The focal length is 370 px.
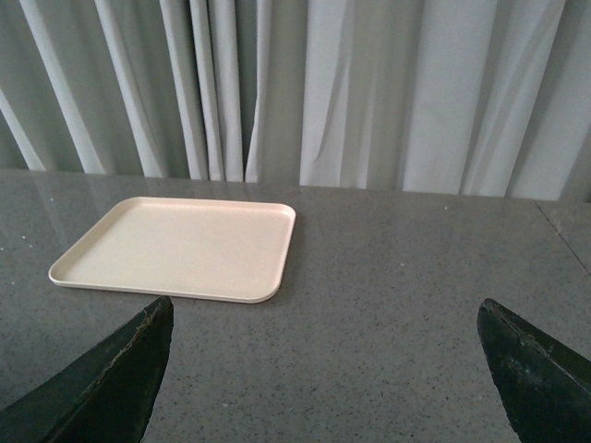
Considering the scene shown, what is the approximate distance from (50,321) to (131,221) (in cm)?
21.6

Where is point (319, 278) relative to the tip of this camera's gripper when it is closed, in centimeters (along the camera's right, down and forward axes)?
(2.2, 4.5, 37.1)

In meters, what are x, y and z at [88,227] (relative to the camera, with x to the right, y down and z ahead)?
(-0.331, 0.003, 0.582)

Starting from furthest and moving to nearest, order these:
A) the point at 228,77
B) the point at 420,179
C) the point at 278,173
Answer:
the point at 278,173 → the point at 420,179 → the point at 228,77

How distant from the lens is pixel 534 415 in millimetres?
79

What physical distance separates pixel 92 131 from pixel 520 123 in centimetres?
75.2

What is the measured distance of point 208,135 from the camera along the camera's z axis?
66.9cm

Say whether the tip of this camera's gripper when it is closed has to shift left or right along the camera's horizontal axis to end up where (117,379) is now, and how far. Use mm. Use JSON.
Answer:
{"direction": "left", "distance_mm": 43}

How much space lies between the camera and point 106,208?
63.3cm

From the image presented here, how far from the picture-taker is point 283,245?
0.536 m

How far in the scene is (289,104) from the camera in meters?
0.628

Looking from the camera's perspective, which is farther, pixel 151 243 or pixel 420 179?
pixel 420 179

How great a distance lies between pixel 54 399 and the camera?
0.206 feet

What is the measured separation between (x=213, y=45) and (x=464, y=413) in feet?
1.954

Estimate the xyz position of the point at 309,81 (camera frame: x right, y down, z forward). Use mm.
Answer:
(22, -222, 564)

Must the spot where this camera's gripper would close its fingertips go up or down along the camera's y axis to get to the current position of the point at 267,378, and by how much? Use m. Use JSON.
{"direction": "down", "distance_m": 0.123}

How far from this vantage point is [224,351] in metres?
0.376

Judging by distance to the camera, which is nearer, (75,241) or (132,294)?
(132,294)

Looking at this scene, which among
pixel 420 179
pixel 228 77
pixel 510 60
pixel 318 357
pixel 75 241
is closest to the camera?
pixel 318 357

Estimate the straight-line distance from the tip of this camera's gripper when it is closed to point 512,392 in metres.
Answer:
0.049

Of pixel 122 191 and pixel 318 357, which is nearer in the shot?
pixel 318 357

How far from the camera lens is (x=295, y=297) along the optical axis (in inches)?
17.41

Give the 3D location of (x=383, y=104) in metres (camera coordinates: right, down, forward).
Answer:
(0.143, -0.197, 0.596)

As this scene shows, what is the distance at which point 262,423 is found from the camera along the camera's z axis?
0.313 m

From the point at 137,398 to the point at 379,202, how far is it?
59.5 centimetres

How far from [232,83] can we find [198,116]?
0.099m

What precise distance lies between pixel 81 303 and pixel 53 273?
0.245 feet
